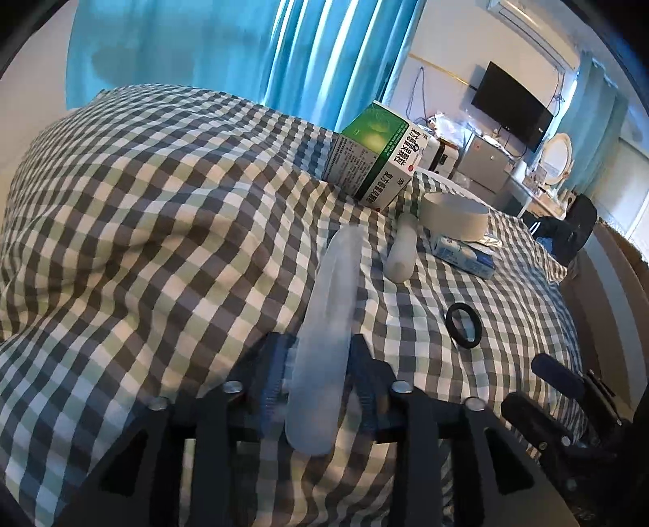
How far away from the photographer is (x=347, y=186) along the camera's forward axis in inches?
9.68

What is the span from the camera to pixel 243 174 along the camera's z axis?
0.492 ft

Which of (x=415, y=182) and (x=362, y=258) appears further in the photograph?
(x=415, y=182)

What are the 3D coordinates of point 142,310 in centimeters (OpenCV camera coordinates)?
(-8.5, 1.7, 10.1)

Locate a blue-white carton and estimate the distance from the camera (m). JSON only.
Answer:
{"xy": [467, 253], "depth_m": 0.213}

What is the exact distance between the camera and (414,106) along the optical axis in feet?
4.58

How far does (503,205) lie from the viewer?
1527mm

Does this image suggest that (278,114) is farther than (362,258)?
Yes

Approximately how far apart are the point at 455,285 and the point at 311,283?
0.456 feet

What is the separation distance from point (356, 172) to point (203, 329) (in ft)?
0.63

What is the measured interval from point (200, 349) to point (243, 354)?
0.02 m

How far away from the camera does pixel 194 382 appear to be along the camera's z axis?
0.320ft

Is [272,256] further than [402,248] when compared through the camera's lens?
No

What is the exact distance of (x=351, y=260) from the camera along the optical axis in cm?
15.9

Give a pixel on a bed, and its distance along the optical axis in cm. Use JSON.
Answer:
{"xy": [162, 211], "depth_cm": 11.1}

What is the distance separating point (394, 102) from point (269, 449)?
1971 millimetres

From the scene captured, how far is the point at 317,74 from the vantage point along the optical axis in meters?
1.41

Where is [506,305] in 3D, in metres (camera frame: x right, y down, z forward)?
(0.183, 0.028, 0.188)

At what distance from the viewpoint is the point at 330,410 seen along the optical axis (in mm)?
98
